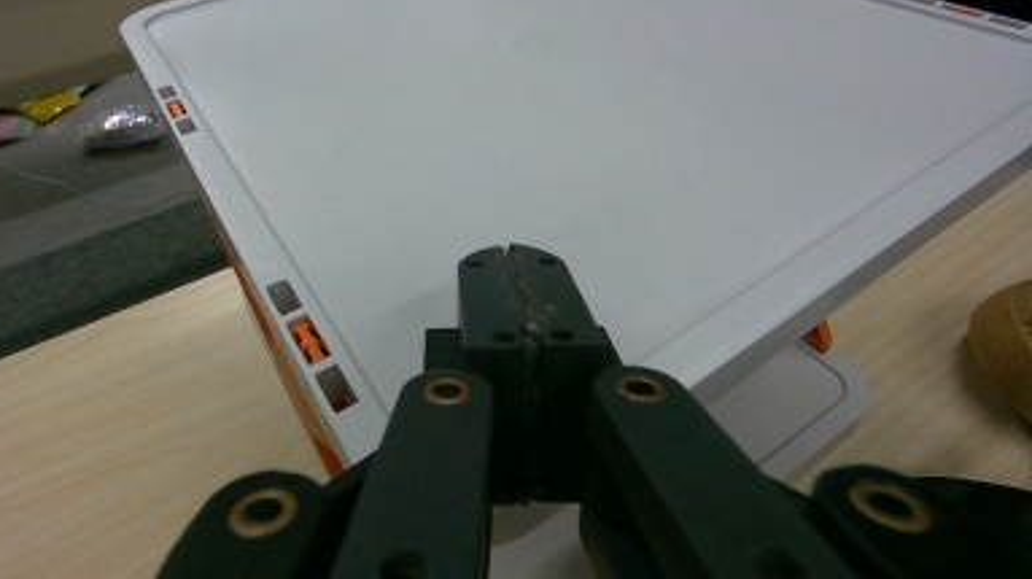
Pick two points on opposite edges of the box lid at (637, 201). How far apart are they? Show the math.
True size ≈ 16.0 cm
Edge pixels: (207, 191), (953, 210)
Apparent size = √((953 - 207)² + (210 - 191)²) = 746 px
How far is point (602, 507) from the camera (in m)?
0.073
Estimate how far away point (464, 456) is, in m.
0.060
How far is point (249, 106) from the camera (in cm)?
18.3
